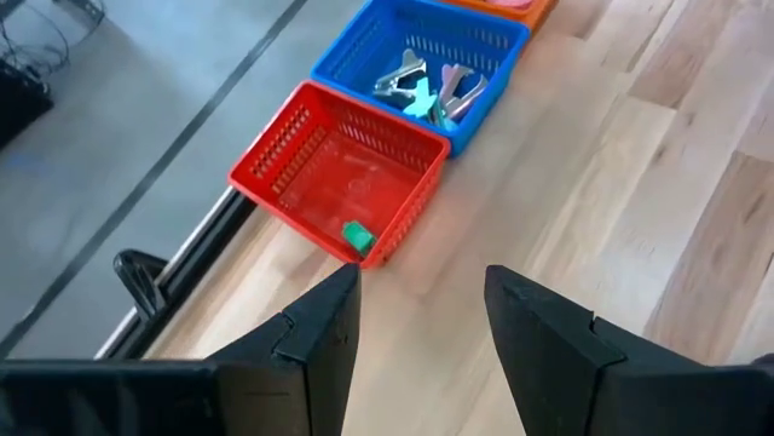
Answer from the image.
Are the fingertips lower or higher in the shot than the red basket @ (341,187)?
lower
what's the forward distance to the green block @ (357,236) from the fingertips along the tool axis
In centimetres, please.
18.8 cm
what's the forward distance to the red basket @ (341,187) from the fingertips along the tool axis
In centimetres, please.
24.6 cm
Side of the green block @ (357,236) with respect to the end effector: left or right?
left
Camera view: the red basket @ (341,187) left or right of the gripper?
left
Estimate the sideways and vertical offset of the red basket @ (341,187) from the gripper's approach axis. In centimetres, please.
left 5.5 cm / down 3.6 cm
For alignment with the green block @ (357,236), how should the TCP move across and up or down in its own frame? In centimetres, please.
left 3.6 cm / down 6.0 cm
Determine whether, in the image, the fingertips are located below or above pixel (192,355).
above
